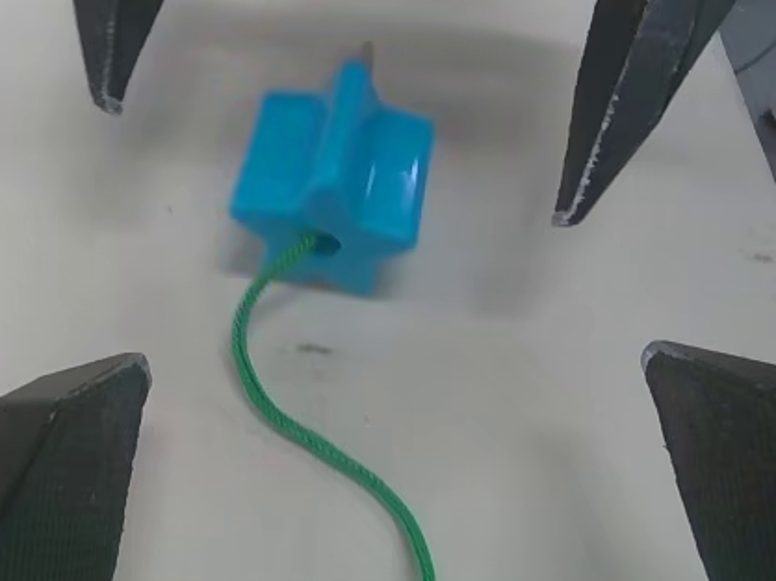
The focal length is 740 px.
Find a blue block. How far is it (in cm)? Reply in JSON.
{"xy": [338, 160], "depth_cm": 11.4}
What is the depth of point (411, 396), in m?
0.12
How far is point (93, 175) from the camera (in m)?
0.14
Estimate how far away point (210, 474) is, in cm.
11.4
